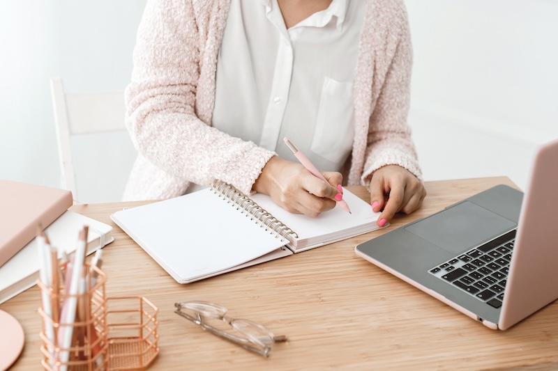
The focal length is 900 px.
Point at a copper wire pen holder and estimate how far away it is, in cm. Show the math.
Pixel: (98, 330)
Endpoints: (41, 327), (157, 334)
Apparent size = √((157 − 41)² + (334 − 327)²) = 116 px
Actual size ≈ 11.2 cm
Depth = focal length × actual size ÷ apparent size = 900 × 11.2 ÷ 116 = 86.9 cm
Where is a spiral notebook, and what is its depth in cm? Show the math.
Pixel: (234, 230)
Endpoints: (127, 234), (374, 223)
Apparent size = √((374 − 127)² + (234 − 223)²) = 247 px
Actual size ≈ 30.5 cm
Depth = focal length × actual size ÷ apparent size = 900 × 30.5 ÷ 247 = 111.1 cm
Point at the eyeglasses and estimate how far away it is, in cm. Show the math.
Pixel: (243, 326)
Endpoints: (174, 303), (286, 340)
Apparent size = √((286 − 174)² + (340 − 303)²) = 118 px
Actual size ≈ 12.3 cm
Depth = focal length × actual size ÷ apparent size = 900 × 12.3 ÷ 118 = 93.8 cm
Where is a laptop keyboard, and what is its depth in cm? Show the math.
Pixel: (480, 269)
Endpoints: (450, 283), (510, 256)
Apparent size = √((510 − 450)² + (283 − 256)²) = 66 px
Actual size ≈ 7.7 cm
Depth = focal length × actual size ÷ apparent size = 900 × 7.7 ÷ 66 = 105.0 cm
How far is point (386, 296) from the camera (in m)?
1.02
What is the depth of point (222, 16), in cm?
133.0
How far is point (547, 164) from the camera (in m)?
0.86
